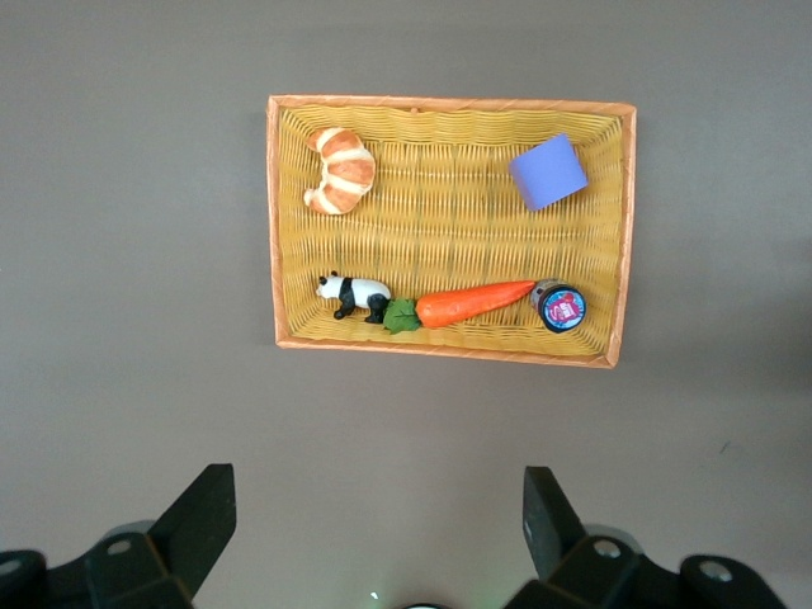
- Report the distance the small jar at (560, 303) lies ahead of the fingertips along the gripper's heading.
- 360 mm.
- Report the distance the croissant at (348, 171) lies ahead of the fingertips along the gripper's heading.
- 406 mm.
- Report the distance the purple block at (548, 174) lies ahead of the fingertips along the gripper's heading.
- 371 mm.
- Report the distance the carrot at (438, 310) lies ahead of the fingertips along the gripper's heading.
- 428 mm.
- Which way is the carrot at (438, 310), left or right of the gripper jaws?
- Right.
- how far is the croissant at (348, 171) off the gripper centerline, left or right?
- 60 mm to the left.
